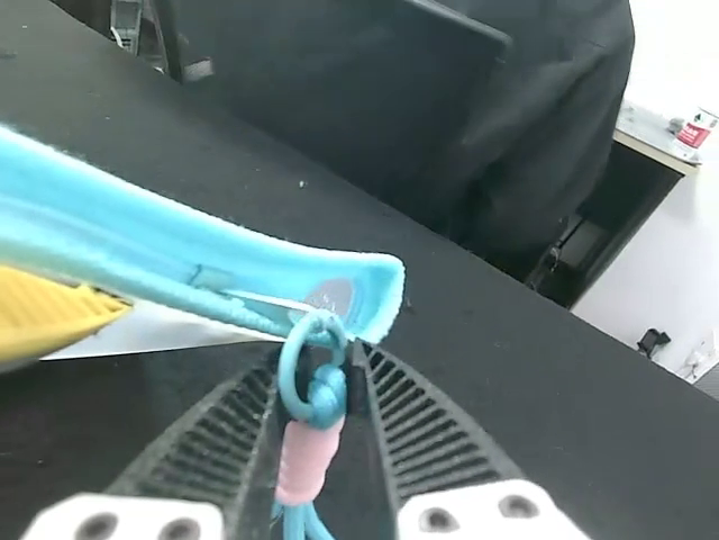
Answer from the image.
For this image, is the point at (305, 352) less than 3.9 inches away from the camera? no
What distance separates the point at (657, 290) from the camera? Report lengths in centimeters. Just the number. 95.4
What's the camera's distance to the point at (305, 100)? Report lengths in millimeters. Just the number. 506
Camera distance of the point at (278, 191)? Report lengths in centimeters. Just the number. 42.4
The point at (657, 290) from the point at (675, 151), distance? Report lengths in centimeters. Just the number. 25.4
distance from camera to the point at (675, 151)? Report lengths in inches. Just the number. 35.6
